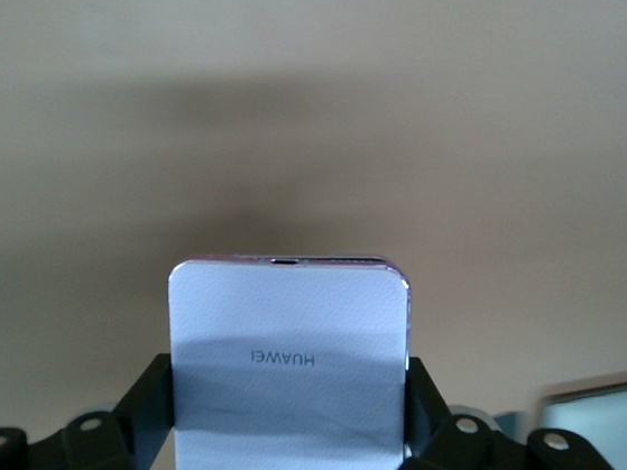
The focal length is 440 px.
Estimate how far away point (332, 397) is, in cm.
12.5
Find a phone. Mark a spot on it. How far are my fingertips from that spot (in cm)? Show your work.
Where the fingertips would meet: at (289, 370), depth ≈ 16.4 cm
Phone: at (288, 346), depth ≈ 12.4 cm
Ahead = object depth - fingertip depth = 12.4 - 16.4 = -4.0 cm
Right of the fingertips ≈ 0.2 cm
Down from the fingertips ≈ -2.2 cm
Distance = sqrt(ahead^2 + right^2 + down^2) = sqrt((-4.0)^2 + 0.2^2 + (-2.2)^2) = 4.6 cm
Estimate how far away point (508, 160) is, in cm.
34.2
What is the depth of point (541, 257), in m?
0.381
